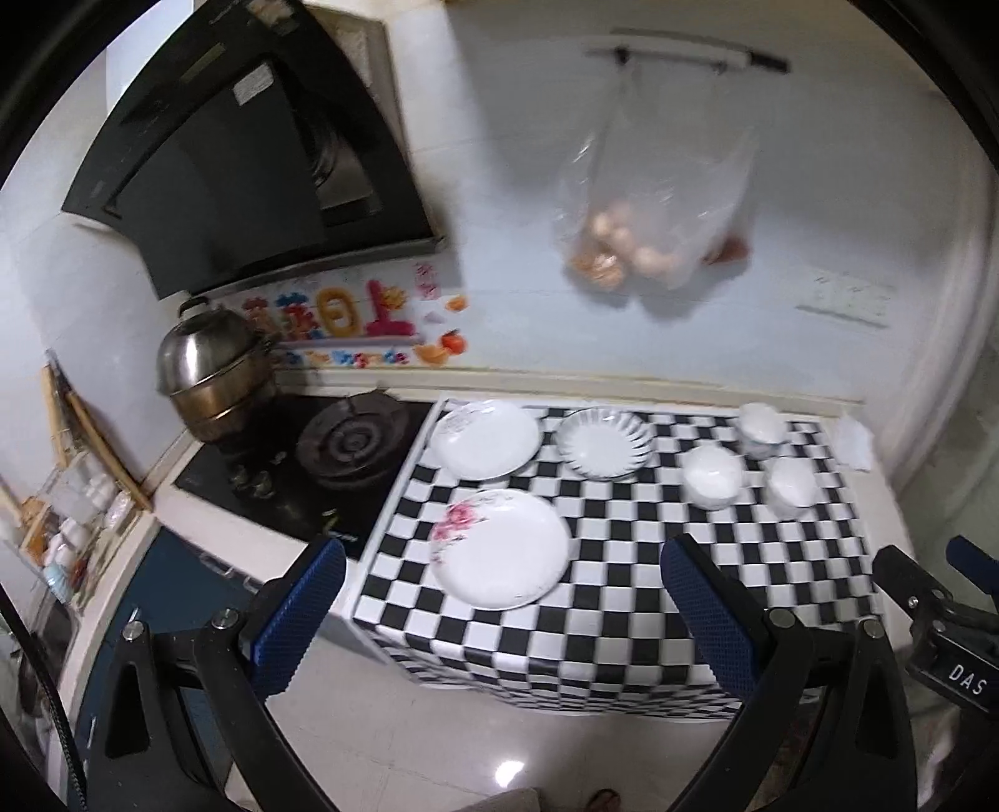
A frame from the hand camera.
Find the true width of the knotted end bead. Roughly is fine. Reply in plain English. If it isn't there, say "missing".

missing

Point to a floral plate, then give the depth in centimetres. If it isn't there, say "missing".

<500, 556>, 55 cm

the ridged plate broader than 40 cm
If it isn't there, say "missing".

no

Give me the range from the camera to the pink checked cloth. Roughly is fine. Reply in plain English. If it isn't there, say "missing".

missing

